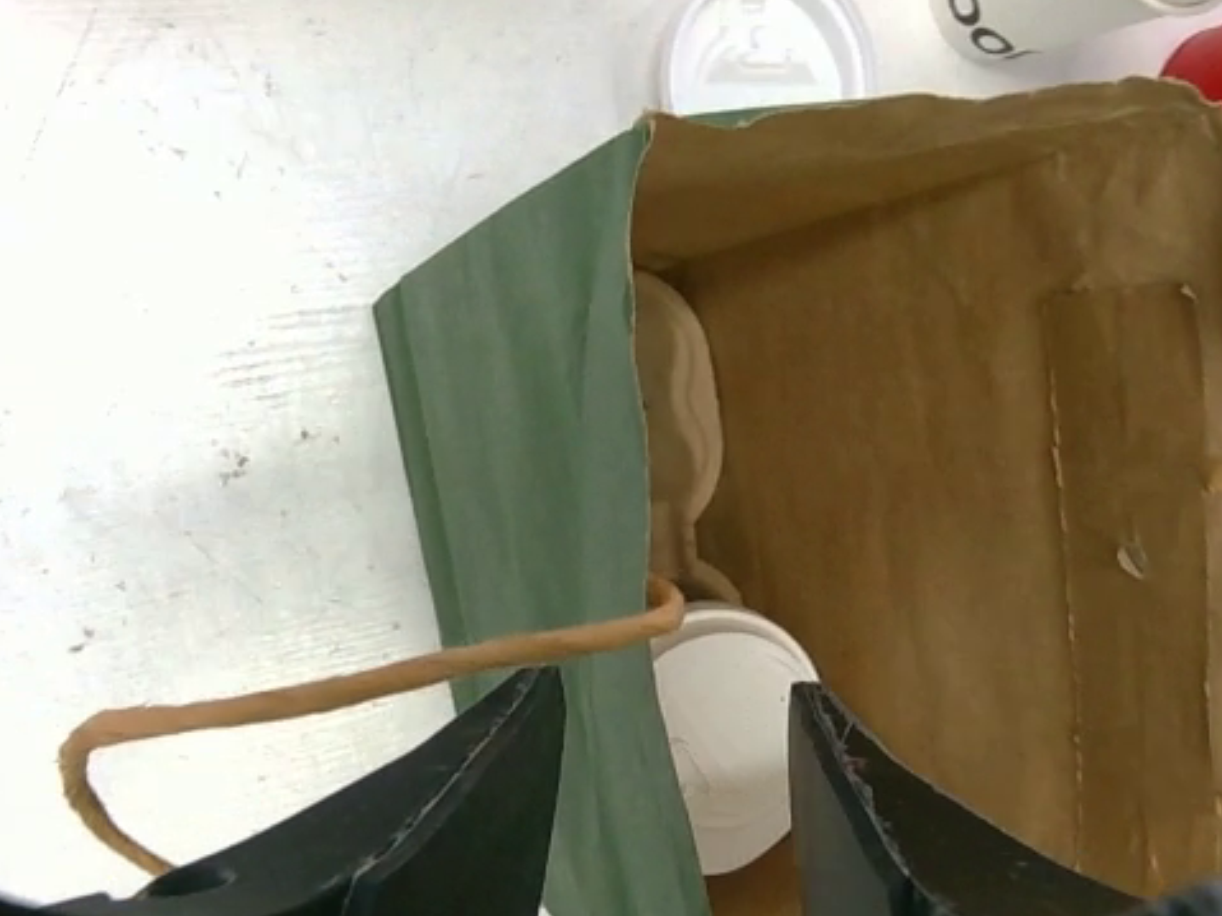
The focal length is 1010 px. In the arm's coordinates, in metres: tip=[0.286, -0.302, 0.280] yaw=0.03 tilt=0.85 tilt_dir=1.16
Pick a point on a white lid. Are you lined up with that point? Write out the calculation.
White lid: pixel (769, 34)
Where the gripper would land if lowered vertically: (670, 695)
Gap right in the image ≈ 0.150 m
Gap up in the image ≈ 0.204 m
Image right, in the arm's axes = (cos(yaw), sin(yaw)) = (cos(0.03), sin(0.03)) = (1.000, 0.030)
Image up, in the arm's axes = (-sin(yaw), cos(yaw)) = (-0.030, 1.000)
Move = gap right * image right + gap up * image up = 0.150 * (1.000, 0.030) + 0.204 * (-0.030, 1.000) = (0.144, 0.208) m
Target = tip + move = (0.286, -0.302) + (0.144, 0.208) = (0.430, -0.094) m
Distance to move = sqrt(0.144^2 + 0.208^2) = 0.253 m
Lined up (within 0.02 m)? 0.253 >= 0.02, so no
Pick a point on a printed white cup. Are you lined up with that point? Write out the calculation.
Printed white cup: pixel (1001, 6)
Where the gripper would land if lowered vertically: (670, 695)
Gap right in the image ≈ 0.240 m
Gap up in the image ≈ 0.219 m
Image right, in the arm's axes = (cos(yaw), sin(yaw)) = (cos(0.03), sin(0.03)) = (1.000, 0.030)
Image up, in the arm's axes = (-sin(yaw), cos(yaw)) = (-0.030, 1.000)
Move = gap right * image right + gap up * image up = 0.240 * (1.000, 0.030) + 0.219 * (-0.030, 1.000) = (0.233, 0.226) m
Target = tip + move = (0.286, -0.302) + (0.233, 0.226) = (0.519, -0.076) m
Distance to move = sqrt(0.233^2 + 0.226^2) = 0.325 m
Lined up (within 0.02 m)? 0.325 >= 0.02, so no
